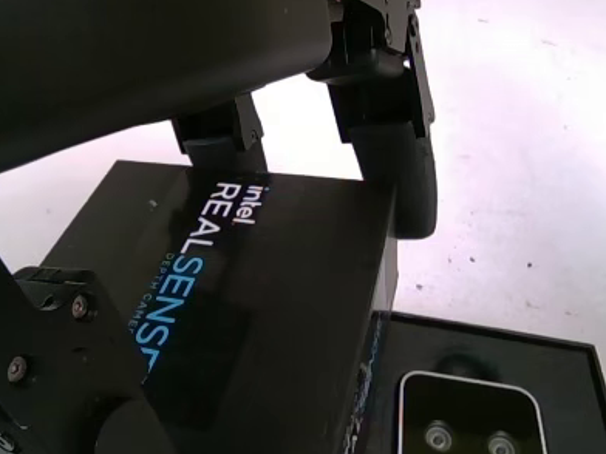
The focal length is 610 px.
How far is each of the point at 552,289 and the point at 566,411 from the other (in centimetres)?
9.1

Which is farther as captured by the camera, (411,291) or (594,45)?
(594,45)

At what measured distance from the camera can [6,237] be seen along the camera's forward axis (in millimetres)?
250

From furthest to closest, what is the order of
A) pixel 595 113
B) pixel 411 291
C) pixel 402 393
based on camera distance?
1. pixel 595 113
2. pixel 411 291
3. pixel 402 393

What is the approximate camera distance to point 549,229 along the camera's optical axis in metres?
0.287

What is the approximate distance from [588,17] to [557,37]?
50mm

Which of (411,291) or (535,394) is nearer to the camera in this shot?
(535,394)

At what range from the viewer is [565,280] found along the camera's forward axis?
10.44 inches

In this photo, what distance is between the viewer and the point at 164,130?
0.312m

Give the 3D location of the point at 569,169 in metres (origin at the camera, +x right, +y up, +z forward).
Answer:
(0.139, 0.031, 0.320)

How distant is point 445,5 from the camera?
0.449 m

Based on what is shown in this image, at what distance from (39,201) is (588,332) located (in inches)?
9.36

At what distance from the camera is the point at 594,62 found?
40.5cm

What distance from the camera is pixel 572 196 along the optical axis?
0.304m

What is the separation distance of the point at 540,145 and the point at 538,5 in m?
0.189

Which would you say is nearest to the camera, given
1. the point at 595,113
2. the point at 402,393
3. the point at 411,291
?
the point at 402,393

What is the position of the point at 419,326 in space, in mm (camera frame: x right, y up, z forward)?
(36, -31, 191)

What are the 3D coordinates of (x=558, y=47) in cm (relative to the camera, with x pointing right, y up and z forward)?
(17.6, 12.4, 41.6)

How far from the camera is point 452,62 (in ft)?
1.272

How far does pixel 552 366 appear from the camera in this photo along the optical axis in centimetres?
18.8

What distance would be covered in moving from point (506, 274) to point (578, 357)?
0.248 ft

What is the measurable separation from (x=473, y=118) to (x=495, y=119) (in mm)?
12

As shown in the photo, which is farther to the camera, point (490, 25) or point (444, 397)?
point (490, 25)
